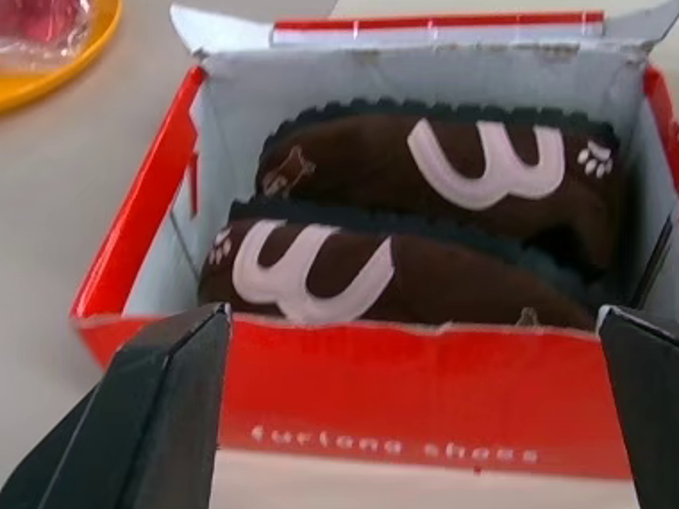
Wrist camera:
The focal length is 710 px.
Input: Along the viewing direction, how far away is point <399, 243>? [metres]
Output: 0.239
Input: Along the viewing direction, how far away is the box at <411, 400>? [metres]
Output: 0.222
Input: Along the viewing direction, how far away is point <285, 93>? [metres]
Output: 0.309
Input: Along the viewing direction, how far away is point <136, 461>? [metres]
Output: 0.064
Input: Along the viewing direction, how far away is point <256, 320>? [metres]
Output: 0.205
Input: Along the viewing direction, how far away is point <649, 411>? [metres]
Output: 0.086
